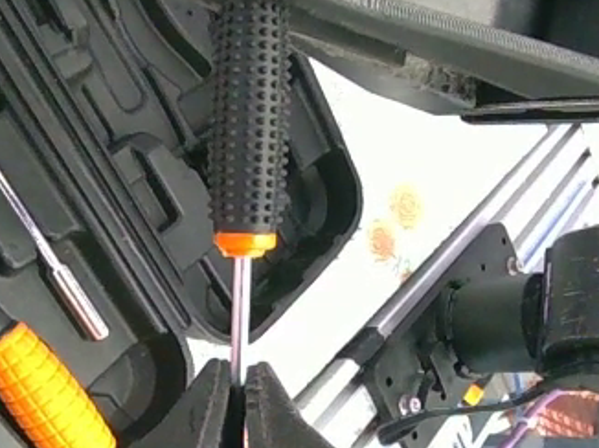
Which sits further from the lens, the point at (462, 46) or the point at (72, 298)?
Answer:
point at (72, 298)
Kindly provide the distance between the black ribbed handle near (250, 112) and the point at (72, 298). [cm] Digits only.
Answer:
17.9
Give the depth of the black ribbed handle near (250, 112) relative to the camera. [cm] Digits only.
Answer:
12.0
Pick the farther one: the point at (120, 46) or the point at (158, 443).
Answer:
point at (120, 46)
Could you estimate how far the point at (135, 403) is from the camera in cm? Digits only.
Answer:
29.4
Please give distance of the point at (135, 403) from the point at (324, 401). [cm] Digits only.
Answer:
13.3
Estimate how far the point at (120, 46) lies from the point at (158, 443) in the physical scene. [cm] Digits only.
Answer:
26.6
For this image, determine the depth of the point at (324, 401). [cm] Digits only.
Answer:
39.5
